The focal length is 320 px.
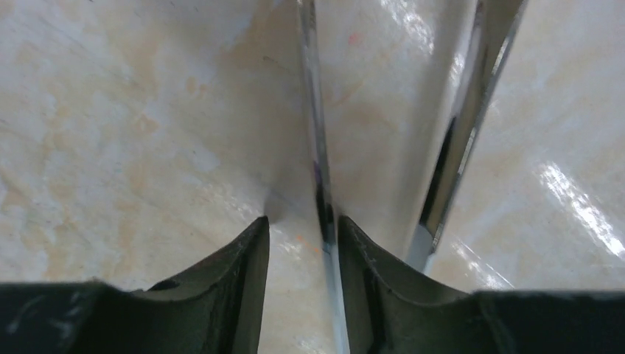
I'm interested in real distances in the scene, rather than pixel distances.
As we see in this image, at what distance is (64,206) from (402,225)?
16.7 cm

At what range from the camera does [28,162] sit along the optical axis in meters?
0.15

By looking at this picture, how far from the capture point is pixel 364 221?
15.1 centimetres

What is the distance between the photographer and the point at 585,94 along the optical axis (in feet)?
0.39

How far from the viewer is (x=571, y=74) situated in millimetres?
116

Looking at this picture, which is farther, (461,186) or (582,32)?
(461,186)

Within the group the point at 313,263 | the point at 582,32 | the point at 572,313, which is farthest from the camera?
the point at 313,263

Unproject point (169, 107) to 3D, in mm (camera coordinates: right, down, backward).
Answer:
(-59, -30, -132)

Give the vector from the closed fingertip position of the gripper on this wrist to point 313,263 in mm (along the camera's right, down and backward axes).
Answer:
(4, 23, -14)

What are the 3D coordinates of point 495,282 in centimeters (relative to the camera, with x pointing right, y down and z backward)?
(9.3, 5.2, -16.1)

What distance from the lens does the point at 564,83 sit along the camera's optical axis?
11.7 cm

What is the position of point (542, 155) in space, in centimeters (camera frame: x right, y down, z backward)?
(9.4, -1.0, -13.0)

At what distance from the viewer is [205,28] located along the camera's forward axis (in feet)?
0.39

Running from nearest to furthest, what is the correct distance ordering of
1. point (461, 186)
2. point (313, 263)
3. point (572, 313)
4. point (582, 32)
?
point (572, 313)
point (582, 32)
point (461, 186)
point (313, 263)

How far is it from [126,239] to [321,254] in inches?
4.00

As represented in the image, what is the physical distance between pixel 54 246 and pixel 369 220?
0.17 metres

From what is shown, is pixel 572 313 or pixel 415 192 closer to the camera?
pixel 572 313

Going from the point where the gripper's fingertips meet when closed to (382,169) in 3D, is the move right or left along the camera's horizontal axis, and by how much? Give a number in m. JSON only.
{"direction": "right", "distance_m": 0.034}

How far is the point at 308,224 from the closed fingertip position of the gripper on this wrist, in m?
0.005

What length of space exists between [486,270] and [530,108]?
0.08m

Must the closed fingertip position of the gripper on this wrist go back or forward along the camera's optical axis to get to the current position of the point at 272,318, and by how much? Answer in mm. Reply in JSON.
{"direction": "forward", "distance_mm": 34}

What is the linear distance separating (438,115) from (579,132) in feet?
0.18

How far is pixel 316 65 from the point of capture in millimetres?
121

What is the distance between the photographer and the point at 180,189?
5.86 inches

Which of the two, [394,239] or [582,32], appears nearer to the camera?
[582,32]

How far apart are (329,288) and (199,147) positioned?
9.8 centimetres

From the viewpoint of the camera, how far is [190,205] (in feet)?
0.50
